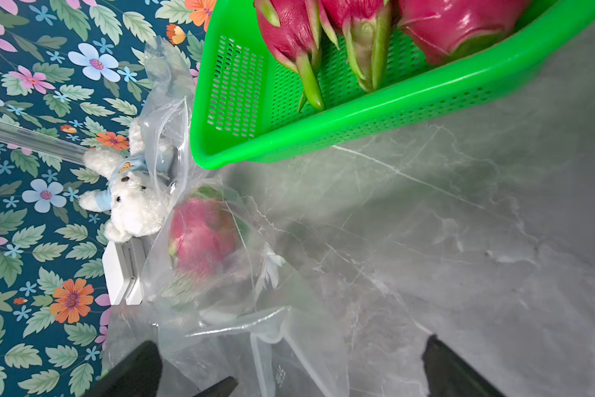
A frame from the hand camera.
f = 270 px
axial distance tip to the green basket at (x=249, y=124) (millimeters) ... 332
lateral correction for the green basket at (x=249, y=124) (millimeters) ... 50 to the left
